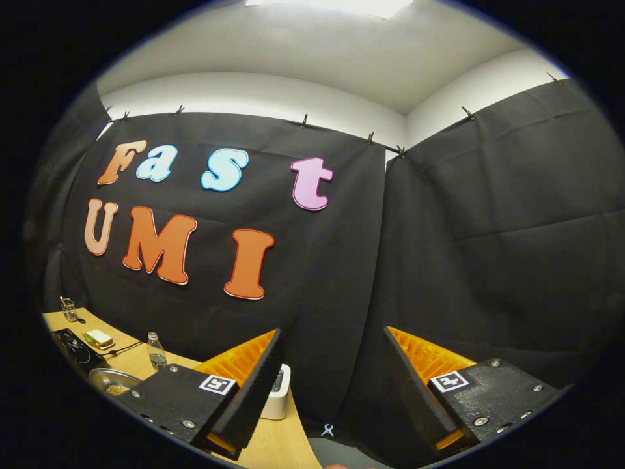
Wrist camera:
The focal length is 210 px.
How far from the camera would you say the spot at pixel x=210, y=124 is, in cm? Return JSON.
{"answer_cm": 86.4}
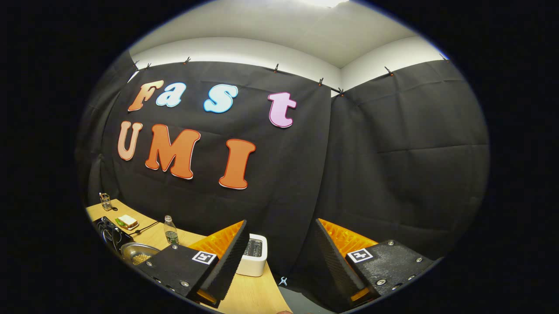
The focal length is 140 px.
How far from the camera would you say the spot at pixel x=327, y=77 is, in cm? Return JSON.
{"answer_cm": 169.2}
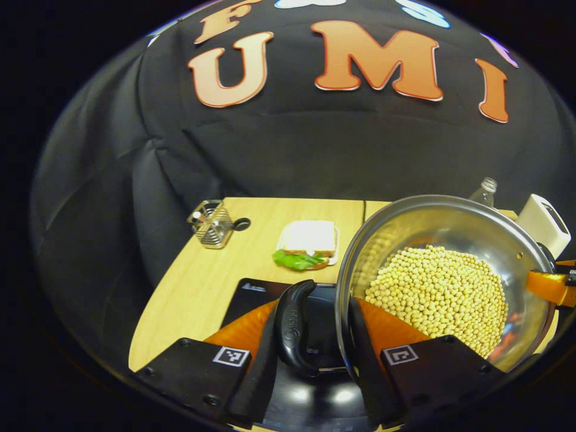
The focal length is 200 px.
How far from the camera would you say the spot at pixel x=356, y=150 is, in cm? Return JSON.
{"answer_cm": 51.2}
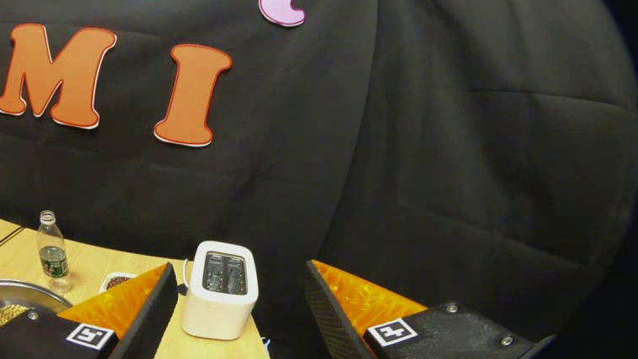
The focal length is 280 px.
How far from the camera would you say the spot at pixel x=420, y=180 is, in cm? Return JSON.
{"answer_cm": 72.7}
